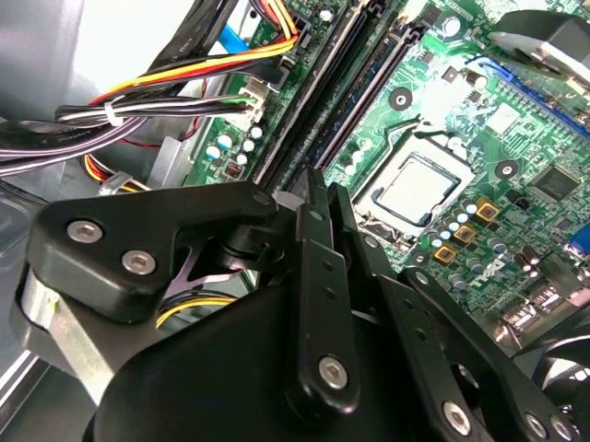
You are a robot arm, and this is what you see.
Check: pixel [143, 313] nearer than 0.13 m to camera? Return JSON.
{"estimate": true}

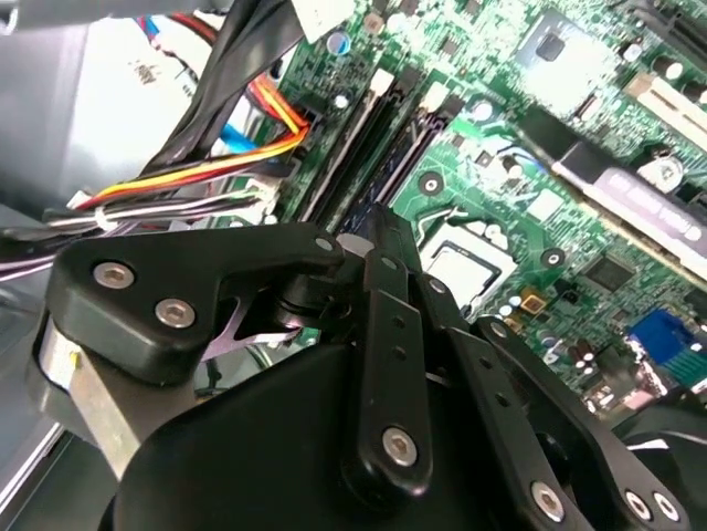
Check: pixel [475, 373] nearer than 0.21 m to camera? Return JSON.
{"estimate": true}

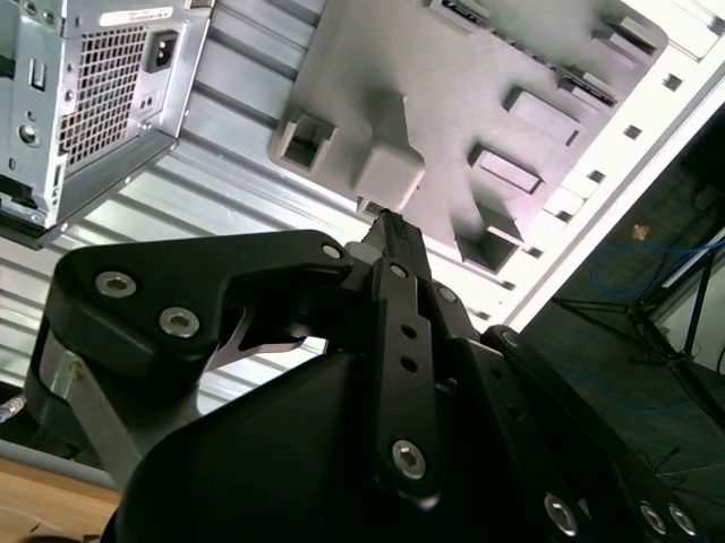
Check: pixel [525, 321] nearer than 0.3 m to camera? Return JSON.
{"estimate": false}

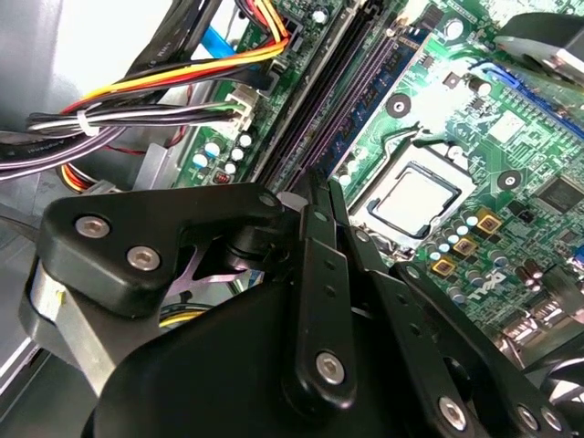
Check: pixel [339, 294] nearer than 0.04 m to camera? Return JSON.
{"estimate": false}

